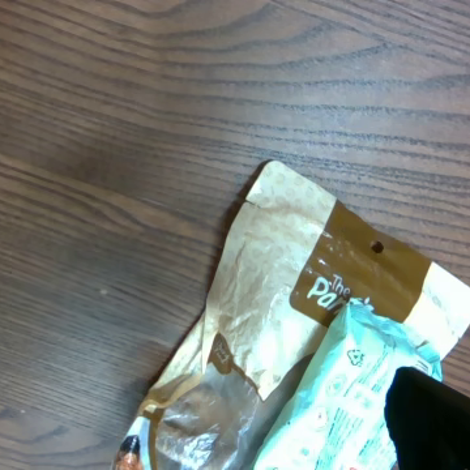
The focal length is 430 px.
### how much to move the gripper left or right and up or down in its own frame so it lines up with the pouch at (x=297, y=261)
6.1 cm to the right; 3.7 cm down

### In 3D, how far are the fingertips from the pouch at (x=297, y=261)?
~14.1 cm

